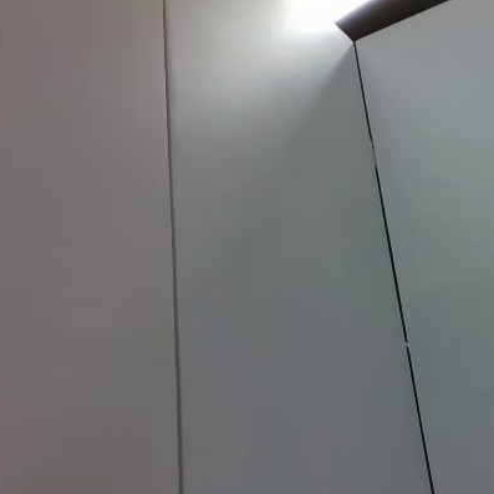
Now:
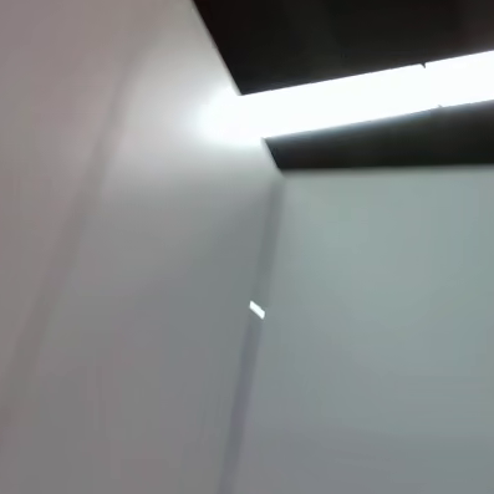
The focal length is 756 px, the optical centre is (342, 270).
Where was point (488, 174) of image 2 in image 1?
out of view
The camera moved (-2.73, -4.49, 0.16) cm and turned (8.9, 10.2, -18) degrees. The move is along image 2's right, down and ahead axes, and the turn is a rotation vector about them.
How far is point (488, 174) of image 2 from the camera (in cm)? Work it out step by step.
Match in image 1: out of view, so can't triangulate
Estimated depth ≈ 123.9 cm
